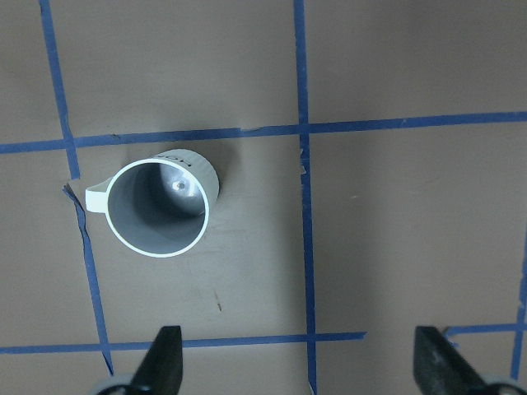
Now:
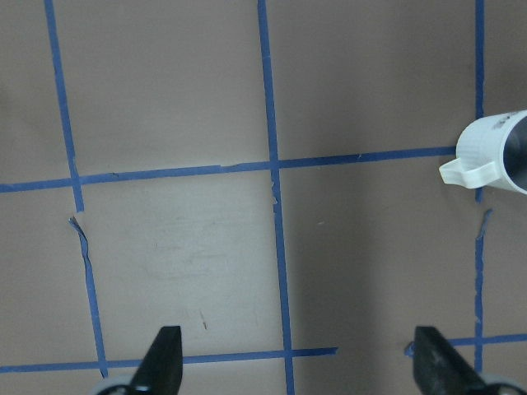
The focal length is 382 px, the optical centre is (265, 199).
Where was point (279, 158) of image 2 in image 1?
[309, 121]
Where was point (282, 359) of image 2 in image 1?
[305, 343]
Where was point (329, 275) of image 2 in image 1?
[360, 255]
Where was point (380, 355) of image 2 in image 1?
[410, 341]
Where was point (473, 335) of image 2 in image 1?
[514, 321]
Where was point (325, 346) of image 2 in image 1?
[351, 331]
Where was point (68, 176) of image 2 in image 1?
[61, 137]
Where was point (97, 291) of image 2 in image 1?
[98, 269]
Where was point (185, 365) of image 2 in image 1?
[197, 349]
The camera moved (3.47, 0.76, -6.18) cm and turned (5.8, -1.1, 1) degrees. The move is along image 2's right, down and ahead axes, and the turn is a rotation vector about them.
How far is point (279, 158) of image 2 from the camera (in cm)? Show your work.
Same point in image 1: (309, 121)
Lens distortion: small
With the camera's turn undone = (309, 121) rotated by (-5.8, 1.1, -1) degrees = (315, 160)
Shift in x = 315 - 279 = 36 px
Pixels from centre = 315 - 265 = 50 px
Depth = (focal length * move right - pixels from centre * move ahead) / shift = (382 * 3.47 - 50 * (-6.18)) / 36 = (1325.54 - (-309)) / 36 = 1634.54 / 36 = 45.4 cm
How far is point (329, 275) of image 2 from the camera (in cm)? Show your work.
Same point in image 1: (360, 255)
Lens distortion: small
With the camera's turn undone = (360, 255) rotated by (-5.8, 1.1, -1) degrees = (371, 294)
Shift in x = 371 - 329 = 42 px
Pixels from centre = 371 - 265 = 106 px
Depth = (focal length * move right - pixels from centre * move ahead) / shift = (382 * 3.47 - 106 * (-6.18)) / 42 = (1325.54 - (-655.08)) / 42 = 1980.62 / 42 = 47.2 cm
